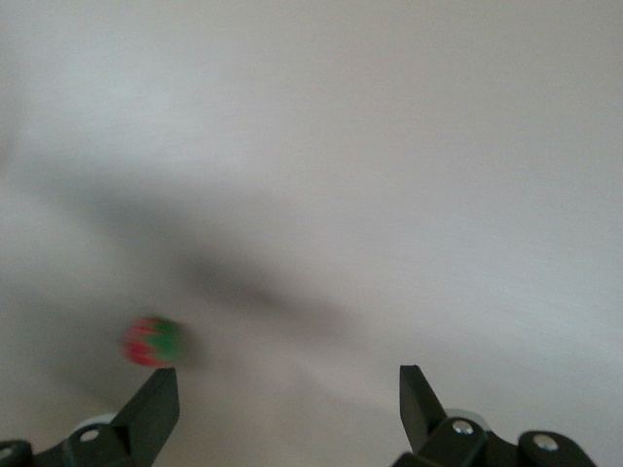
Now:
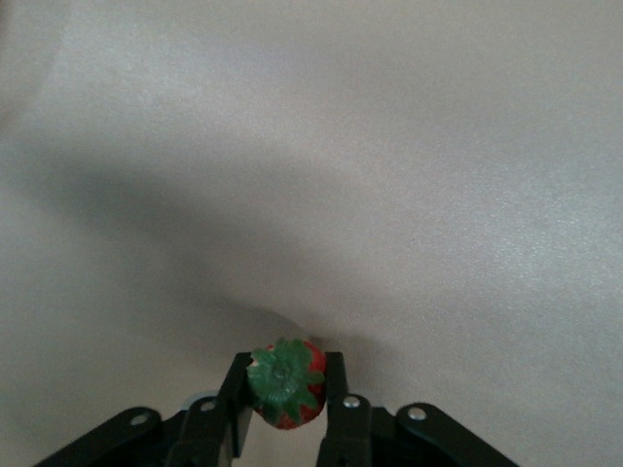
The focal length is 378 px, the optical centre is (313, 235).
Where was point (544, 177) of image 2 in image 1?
[305, 262]
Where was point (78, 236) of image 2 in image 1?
[8, 285]
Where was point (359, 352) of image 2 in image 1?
[192, 369]
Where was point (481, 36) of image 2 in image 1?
[270, 175]
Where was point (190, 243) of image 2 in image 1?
[86, 293]
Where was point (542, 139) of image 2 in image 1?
[304, 239]
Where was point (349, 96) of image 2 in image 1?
[192, 205]
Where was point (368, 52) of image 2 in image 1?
[204, 179]
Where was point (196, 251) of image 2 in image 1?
[90, 299]
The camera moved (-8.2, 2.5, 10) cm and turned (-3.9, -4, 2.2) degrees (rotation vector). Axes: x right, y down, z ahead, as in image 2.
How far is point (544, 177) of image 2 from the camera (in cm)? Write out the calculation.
Same point in image 1: (305, 262)
Lens distortion: small
Corrected for the turn = (305, 262) rotated by (3.9, 4, -2.2) degrees = (332, 236)
Disparity in x = 332 - 544 = -212 px
Pixels from centre = 332 - 313 = 19 px
Depth = (focal length * move right - pixels from centre * move ahead) / disparity = (378 * (-8.2) - 19 * 10) / (-212) = (-3099.6 - 190) / (-212) = -3289.6 / (-212) = 15.5 cm
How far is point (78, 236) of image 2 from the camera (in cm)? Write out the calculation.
Same point in image 1: (8, 285)
Lens distortion: small
Corrected for the turn = (8, 285) rotated by (3.9, 4, -2.2) degrees = (53, 268)
Disparity in y = 268 - 236 = 32 px
Pixels from centre = 268 - 235 = 33 px
Depth = (focal length * move down - pixels from centre * move ahead) / disparity = (378 * 2.5 - 33 * 10) / 32 = (945 - 330) / 32 = 615 / 32 = 19.2 cm
